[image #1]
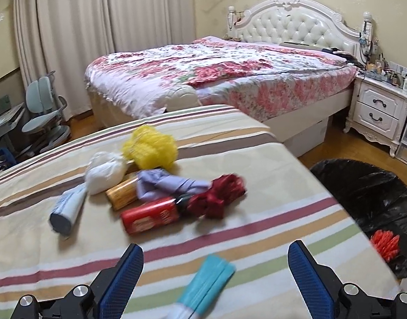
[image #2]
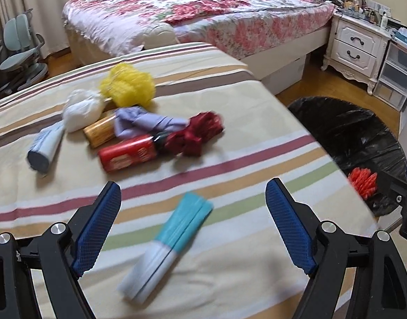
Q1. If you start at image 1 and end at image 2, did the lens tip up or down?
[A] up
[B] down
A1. B

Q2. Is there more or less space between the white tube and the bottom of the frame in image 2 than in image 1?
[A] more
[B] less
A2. A

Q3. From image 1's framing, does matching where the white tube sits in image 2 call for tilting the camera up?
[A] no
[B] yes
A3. A

